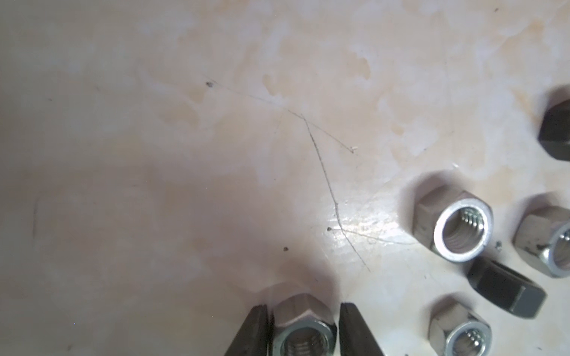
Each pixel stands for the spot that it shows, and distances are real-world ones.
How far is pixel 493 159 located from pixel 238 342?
11.2cm

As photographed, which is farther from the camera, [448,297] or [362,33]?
[448,297]

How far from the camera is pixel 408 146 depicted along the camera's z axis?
0.301 feet

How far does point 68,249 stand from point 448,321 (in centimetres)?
14.5

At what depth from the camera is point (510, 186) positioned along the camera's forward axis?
0.324 feet

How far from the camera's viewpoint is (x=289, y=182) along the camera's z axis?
9.1 centimetres

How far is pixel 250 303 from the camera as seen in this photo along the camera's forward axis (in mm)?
98

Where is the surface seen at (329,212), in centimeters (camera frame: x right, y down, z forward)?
(1.7, 1.2, 9.4)

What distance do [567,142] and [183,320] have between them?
155 mm

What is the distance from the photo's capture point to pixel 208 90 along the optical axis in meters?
0.08

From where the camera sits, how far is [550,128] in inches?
3.59

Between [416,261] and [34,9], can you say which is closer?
[34,9]

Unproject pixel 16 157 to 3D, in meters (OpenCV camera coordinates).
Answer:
(-0.081, -0.006, 0.082)

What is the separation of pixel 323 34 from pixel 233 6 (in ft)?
0.10

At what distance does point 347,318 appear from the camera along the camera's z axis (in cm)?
8.3

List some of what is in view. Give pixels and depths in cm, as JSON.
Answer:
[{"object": "silver nut", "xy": [301, 343], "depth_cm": 9.7}]

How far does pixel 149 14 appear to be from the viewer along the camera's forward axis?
0.08 m

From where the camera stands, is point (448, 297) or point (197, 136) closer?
point (197, 136)
